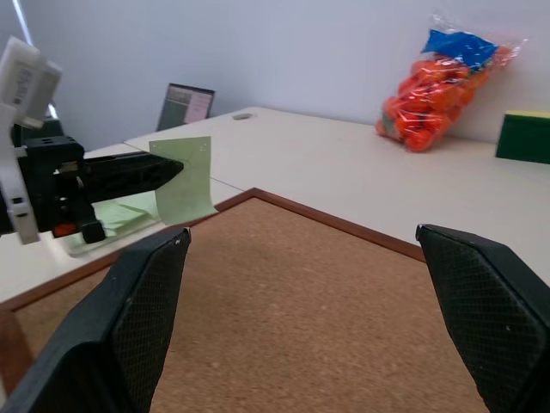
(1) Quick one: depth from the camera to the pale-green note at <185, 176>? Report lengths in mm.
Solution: ~309 millimeters.
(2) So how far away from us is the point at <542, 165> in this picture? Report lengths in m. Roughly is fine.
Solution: ~0.46 meters.
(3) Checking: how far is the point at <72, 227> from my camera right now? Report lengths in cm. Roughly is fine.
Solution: ~25 centimeters.
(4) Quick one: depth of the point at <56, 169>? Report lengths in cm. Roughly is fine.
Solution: ~23 centimeters.
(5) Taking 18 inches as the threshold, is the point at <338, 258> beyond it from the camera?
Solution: No.
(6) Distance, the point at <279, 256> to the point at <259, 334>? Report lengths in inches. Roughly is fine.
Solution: ~3 inches.
